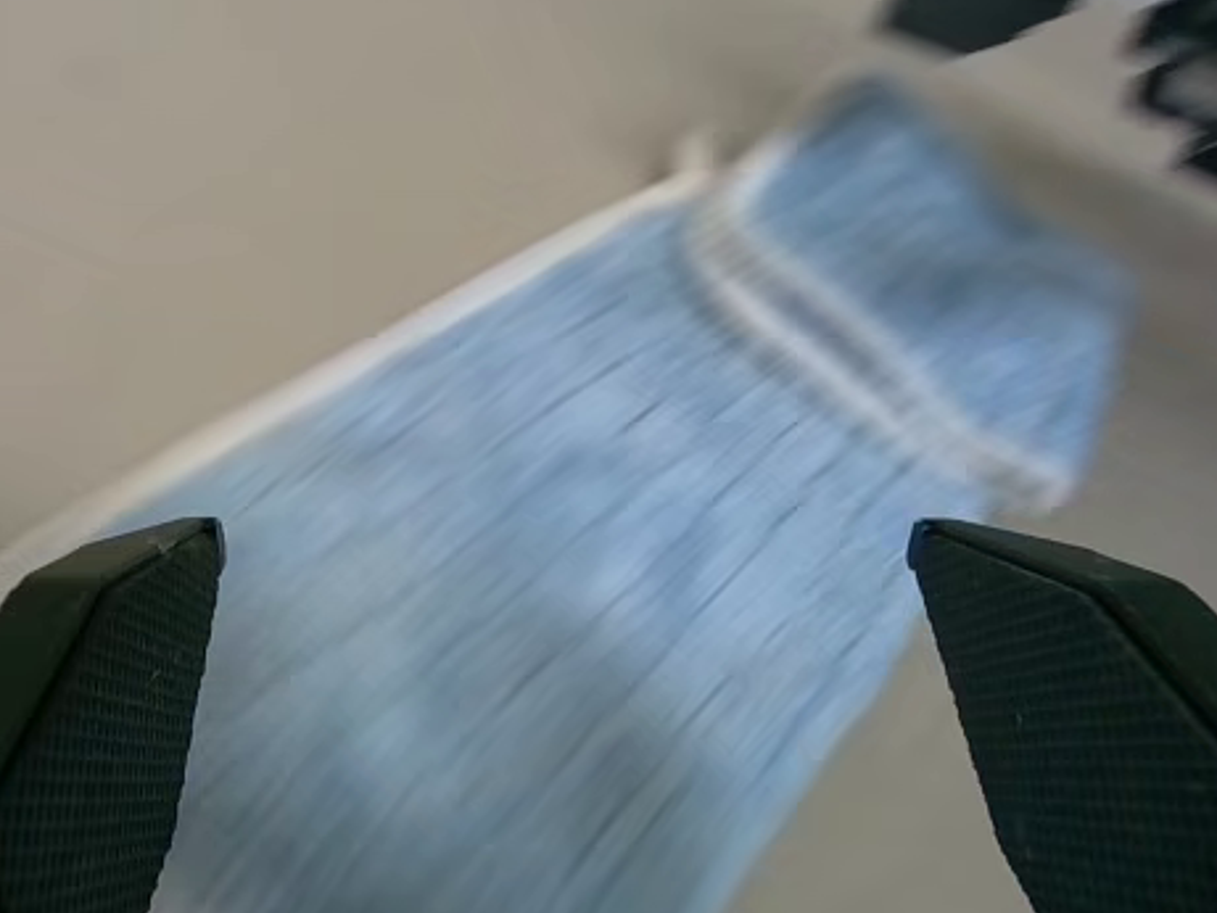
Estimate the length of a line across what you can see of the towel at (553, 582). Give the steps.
Actual size ≈ 12.1 cm
Edges: (406, 319), (729, 895)
Size in the image = sqrt((729 - 406)^2 + (895 - 319)^2) = 660 px
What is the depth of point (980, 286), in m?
0.275
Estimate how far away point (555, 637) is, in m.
0.171
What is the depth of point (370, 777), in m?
0.146
